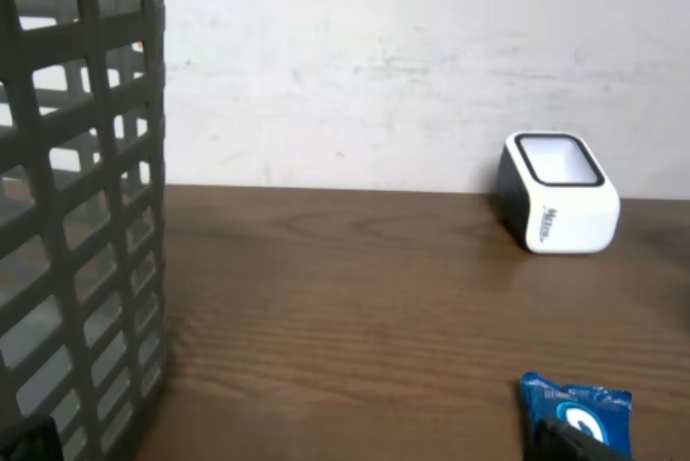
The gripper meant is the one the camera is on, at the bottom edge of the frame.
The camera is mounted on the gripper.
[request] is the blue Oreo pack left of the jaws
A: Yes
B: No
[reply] B
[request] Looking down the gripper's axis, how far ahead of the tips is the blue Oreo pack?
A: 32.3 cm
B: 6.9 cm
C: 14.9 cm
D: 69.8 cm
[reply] C
